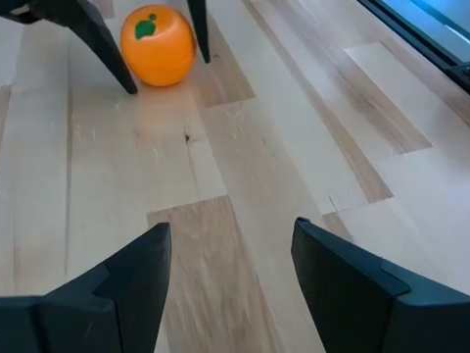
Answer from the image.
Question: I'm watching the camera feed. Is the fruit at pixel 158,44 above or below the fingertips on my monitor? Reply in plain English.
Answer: The fruit at pixel 158,44 appears above the fingertips in the image.

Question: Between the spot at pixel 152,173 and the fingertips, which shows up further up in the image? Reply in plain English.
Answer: The spot at pixel 152,173 is further up in the image.

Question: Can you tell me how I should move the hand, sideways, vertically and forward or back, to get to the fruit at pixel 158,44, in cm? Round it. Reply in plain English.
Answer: Roughly 4 centimeters to the left, 7 centimeters up and 13 centimeters forward.

